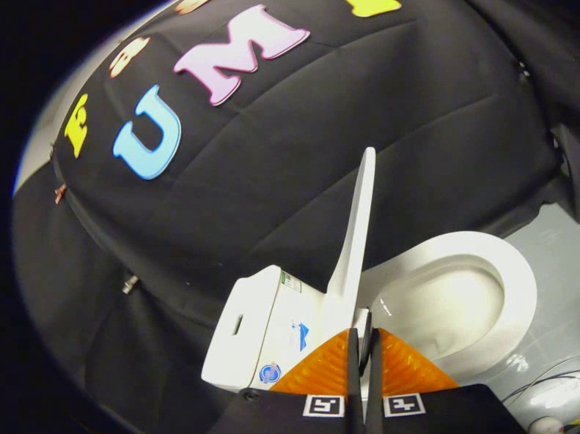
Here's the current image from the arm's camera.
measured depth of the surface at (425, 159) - 23.9 inches.
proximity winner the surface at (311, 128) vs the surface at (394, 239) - The surface at (311, 128).
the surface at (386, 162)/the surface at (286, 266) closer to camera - The surface at (386, 162).
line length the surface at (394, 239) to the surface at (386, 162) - 12.1 inches.
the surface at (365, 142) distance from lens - 24.5 inches.
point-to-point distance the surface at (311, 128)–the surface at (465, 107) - 18.2 inches.
